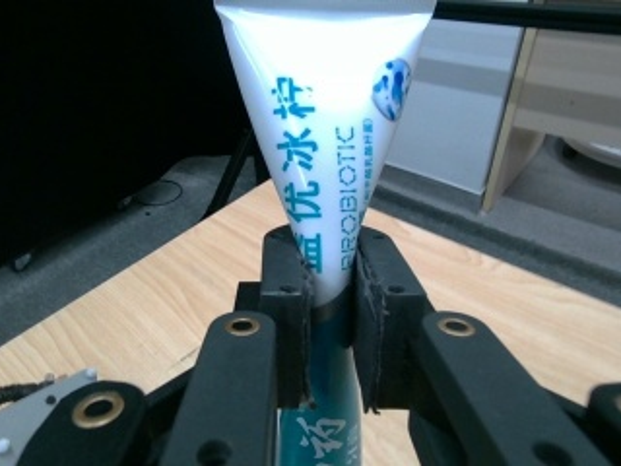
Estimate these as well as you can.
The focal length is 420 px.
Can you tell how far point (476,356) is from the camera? 0.064 m
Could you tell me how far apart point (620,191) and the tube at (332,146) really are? 1.886 m
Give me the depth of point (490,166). 1.428 m
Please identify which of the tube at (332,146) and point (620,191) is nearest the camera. the tube at (332,146)
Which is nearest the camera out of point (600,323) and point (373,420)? point (373,420)
